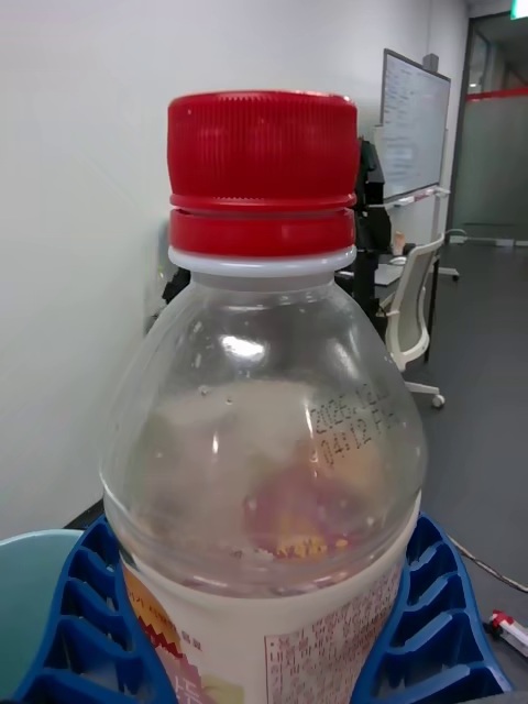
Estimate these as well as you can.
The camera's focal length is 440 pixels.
(1) which of the spot at pixel column 432, row 334 and the spot at pixel column 477, row 286 does the camera see from farther away
Solution: the spot at pixel column 477, row 286
(2) Please identify which of the spot at pixel column 68, row 47 and the spot at pixel column 387, row 46 is nearest the camera.
Solution: the spot at pixel column 68, row 47
(3) The spot at pixel column 68, row 47 to the spot at pixel column 41, row 179, how far?
Solution: 1.4 feet
